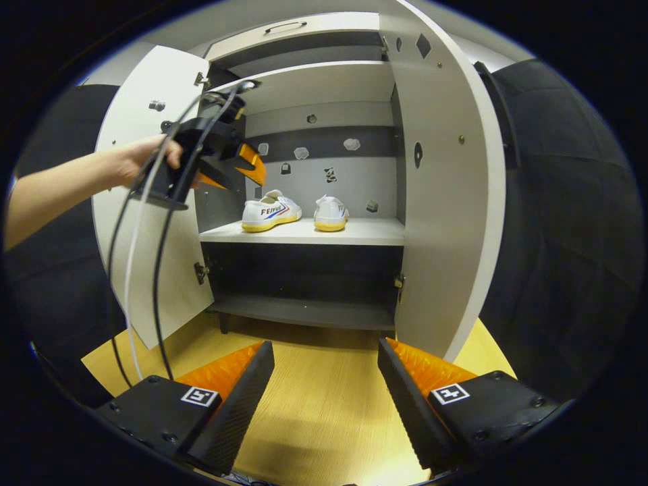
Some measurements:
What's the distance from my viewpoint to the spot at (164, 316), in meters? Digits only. 0.328
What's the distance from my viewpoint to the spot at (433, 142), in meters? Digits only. 0.183
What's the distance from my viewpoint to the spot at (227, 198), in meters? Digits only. 0.585
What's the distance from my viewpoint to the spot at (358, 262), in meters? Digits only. 0.677
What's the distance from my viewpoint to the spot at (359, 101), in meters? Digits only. 0.525
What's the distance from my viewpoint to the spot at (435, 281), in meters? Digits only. 0.196
